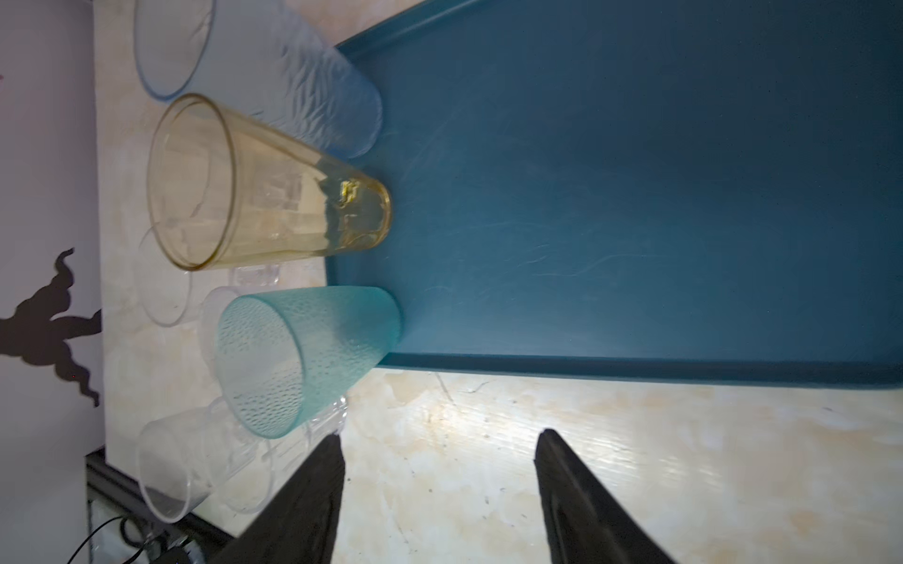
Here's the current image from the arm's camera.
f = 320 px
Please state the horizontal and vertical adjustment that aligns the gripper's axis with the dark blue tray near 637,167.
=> Right by 12.5 centimetres, up by 5.3 centimetres
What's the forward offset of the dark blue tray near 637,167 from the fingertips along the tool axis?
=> Approx. 14.8 centimetres
